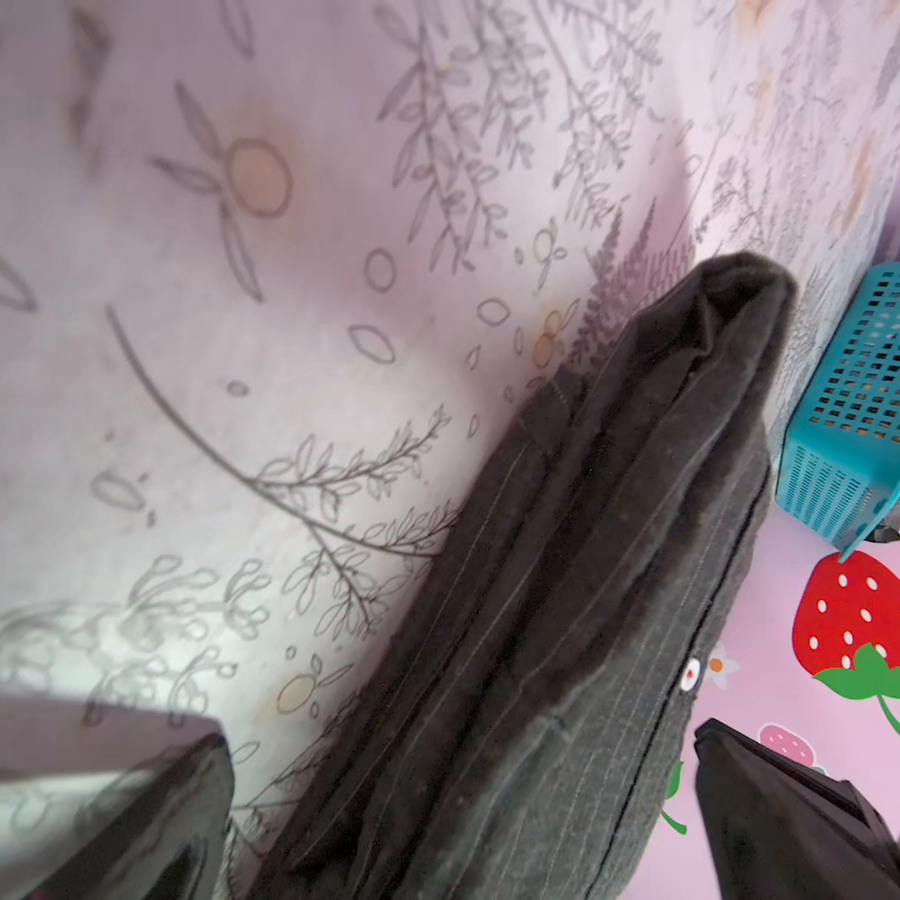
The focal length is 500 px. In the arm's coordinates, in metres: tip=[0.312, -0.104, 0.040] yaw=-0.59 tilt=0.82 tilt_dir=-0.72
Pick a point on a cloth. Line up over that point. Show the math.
Cloth: at (490, 785)
Going straight down, the gripper lands at: (352, 655)
Offset right in the picture ≈ 0.006 m
Offset up in the picture ≈ -0.015 m
Picture right, in the arm's axes = (cos(yaw), sin(yaw)) = (cos(-0.59), sin(-0.59)) = (0.831, -0.556)
Picture up, in the arm's axes = (-sin(yaw), cos(yaw)) = (0.556, 0.831)
Move = offset right · picture right + offset up · picture up = 0.006 · (0.831, -0.556) + (-0.015) · (0.556, 0.831) = (-0.003, -0.016) m
New position = tip + move = (0.312, -0.104) + (-0.003, -0.016) = (0.309, -0.120) m
Distance to move = √((-0.003)² + (-0.016)²) = 0.016 m
Lined up before moving (within 0.02 m)? 0.016 < 0.02, so yes
